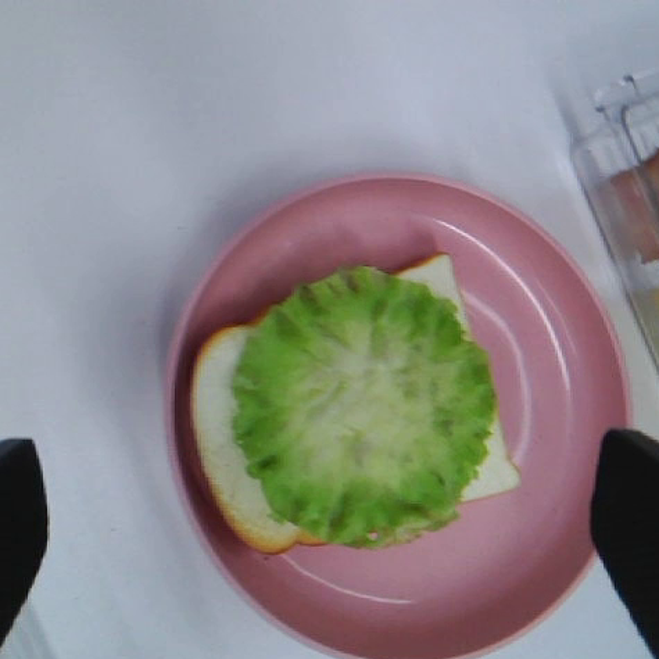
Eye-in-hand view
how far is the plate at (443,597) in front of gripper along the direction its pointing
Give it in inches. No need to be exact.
6
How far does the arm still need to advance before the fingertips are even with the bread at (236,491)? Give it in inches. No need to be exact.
5
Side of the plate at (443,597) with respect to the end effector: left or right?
right
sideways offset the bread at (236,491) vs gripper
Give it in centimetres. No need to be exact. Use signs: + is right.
-3
